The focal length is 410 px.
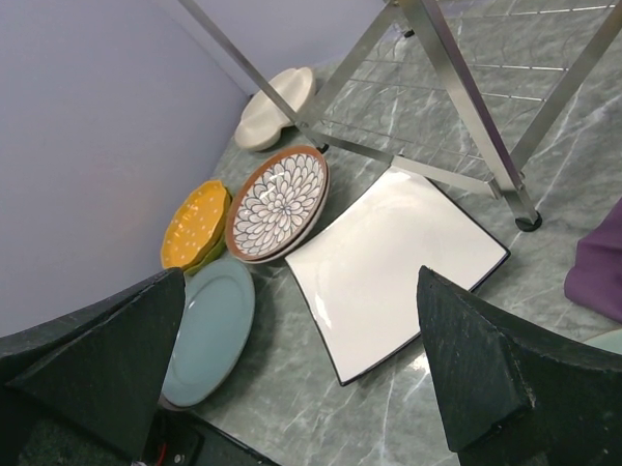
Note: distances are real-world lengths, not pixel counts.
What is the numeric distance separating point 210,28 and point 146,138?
0.405m

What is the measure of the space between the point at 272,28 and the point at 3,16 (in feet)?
1.567

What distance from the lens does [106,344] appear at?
0.312 feet

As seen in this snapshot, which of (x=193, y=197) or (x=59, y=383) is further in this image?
(x=193, y=197)

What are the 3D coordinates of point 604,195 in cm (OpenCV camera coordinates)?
(27.2, -3.5, 37.2)

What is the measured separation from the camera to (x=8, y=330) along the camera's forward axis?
697 millimetres

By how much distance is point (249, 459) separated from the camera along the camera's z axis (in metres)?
0.474

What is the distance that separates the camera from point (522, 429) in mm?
72

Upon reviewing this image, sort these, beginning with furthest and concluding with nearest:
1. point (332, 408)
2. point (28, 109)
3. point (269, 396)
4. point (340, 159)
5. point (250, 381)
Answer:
point (28, 109)
point (340, 159)
point (250, 381)
point (269, 396)
point (332, 408)

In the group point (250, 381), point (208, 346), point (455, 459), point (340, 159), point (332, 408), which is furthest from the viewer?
point (340, 159)

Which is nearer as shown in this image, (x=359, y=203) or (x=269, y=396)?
(x=269, y=396)

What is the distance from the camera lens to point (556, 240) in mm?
380

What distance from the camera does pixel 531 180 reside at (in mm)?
426

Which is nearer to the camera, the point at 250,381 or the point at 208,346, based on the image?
the point at 250,381

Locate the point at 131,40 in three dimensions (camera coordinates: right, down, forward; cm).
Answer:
(-38.0, -40.6, 85.1)

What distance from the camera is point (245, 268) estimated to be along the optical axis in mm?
597

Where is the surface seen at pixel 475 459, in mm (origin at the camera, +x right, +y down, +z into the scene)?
(38, 52, 94)

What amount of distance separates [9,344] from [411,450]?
1.216 ft

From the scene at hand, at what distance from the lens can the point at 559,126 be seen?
43.7cm

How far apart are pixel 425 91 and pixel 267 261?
0.352m

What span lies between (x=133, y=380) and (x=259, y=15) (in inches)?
34.43

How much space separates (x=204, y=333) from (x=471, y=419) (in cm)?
57.0

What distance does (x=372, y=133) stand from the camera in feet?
2.088
